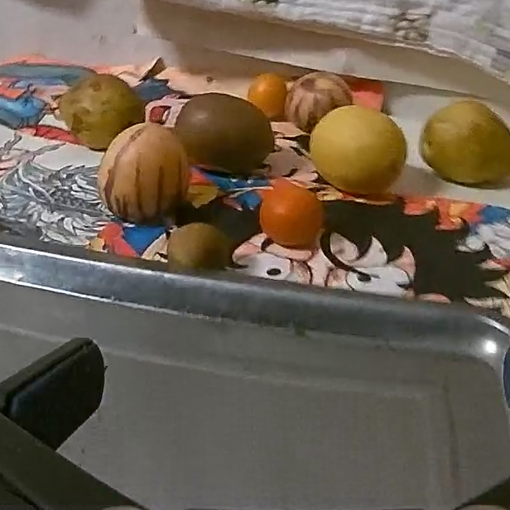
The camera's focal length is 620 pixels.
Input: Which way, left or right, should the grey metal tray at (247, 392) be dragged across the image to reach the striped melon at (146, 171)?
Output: Left.
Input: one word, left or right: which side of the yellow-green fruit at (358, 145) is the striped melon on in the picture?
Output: Left.
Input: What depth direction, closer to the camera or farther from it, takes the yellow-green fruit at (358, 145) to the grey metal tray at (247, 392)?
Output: Closer.
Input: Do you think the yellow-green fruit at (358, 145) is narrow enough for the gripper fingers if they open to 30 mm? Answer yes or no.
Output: No.
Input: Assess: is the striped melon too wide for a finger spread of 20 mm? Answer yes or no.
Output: Yes.
